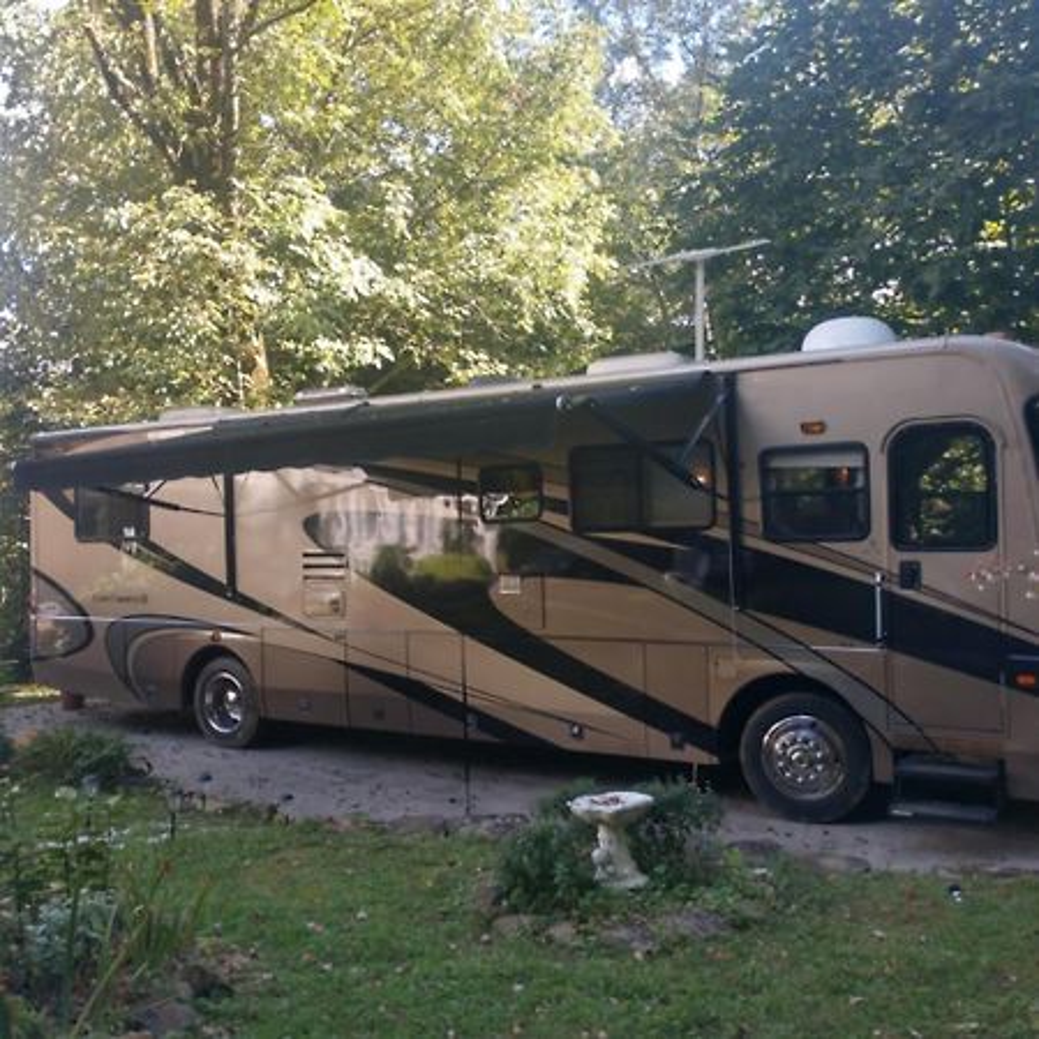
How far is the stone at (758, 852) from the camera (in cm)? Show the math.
Edges: (731, 847), (781, 850)
Physical size ≈ 26.0 cm
Size in the image = √((781 − 731)² + (850 − 847)²) = 50 px
Focal length ≈ 1340 px
Distance from the camera = focal length × physical size ÷ size in the image = 1340 × 26.0 ÷ 50 = 696.8 cm
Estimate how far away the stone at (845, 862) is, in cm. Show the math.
Edges: (814, 862), (870, 864)
Physical size ≈ 29.4 cm
Size in the image = √((870 − 814)² + (864 − 862)²) = 56 px
Distance from the camera = focal length × physical size ÷ size in the image = 1340 × 29.4 ÷ 56 = 703.5 cm
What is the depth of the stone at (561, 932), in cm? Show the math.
Edges: (547, 934), (579, 934)
Physical size ≈ 13.6 cm
Size in the image = 579 − 547 = 32 px
Distance from the camera = focal length × physical size ÷ size in the image = 1340 × 13.6 ÷ 32 = 569.5 cm
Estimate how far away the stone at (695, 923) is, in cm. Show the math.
Edges: (662, 924), (728, 927)
Physical size ≈ 27.9 cm
Size in the image = √((728 − 662)² + (927 − 924)²) = 66 px
Distance from the camera = focal length × physical size ÷ size in the image = 1340 × 27.9 ÷ 66 = 566.5 cm
